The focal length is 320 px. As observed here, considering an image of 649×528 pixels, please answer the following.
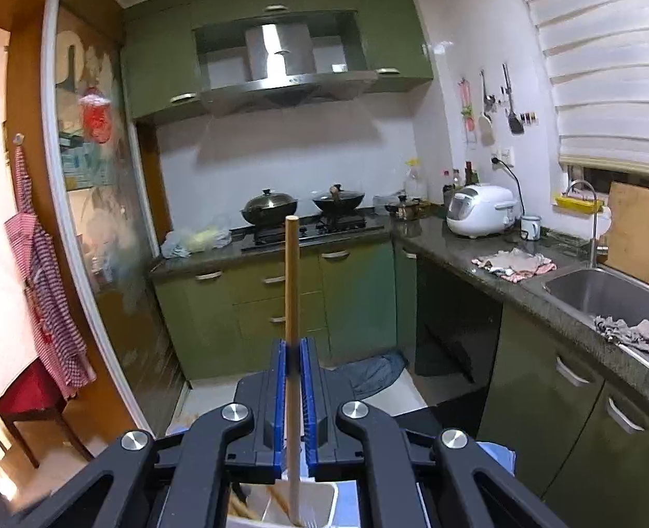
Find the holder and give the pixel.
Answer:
[285, 526]

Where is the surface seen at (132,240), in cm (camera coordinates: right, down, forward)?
(-95.2, -12.6, 138.8)

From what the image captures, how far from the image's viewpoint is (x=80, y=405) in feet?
4.887

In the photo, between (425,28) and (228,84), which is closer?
(425,28)

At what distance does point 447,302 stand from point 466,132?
105.6 centimetres

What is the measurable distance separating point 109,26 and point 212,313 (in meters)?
1.722

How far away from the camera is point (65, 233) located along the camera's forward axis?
32.11 inches

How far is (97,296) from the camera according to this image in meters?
0.997

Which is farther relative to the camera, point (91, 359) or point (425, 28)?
point (425, 28)

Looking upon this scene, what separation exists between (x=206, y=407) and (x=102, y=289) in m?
0.918

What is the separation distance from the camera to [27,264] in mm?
777

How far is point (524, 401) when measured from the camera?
2.320 feet

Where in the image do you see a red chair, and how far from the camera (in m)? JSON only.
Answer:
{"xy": [31, 397], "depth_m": 0.928}

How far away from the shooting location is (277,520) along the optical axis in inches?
9.96

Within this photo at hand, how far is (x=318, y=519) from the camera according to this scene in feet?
0.873

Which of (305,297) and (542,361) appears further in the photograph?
(305,297)

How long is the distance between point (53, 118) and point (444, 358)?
1.760 metres

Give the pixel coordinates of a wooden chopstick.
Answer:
(292,293)

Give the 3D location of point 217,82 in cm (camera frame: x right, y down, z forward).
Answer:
(-65.8, -118.9, 175.7)

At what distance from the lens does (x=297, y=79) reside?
1.411m
